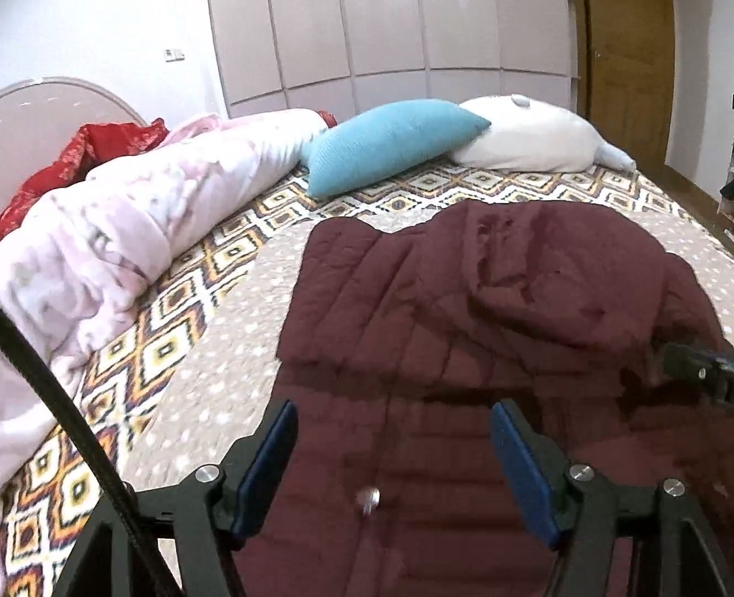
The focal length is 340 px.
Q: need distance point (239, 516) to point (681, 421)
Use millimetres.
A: 317
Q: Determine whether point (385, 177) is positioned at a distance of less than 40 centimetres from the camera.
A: nope
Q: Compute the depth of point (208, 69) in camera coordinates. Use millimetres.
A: 1600
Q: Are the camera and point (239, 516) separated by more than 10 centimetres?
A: nope
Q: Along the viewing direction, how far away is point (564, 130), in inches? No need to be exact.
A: 25
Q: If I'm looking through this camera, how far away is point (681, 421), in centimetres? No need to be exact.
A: 18
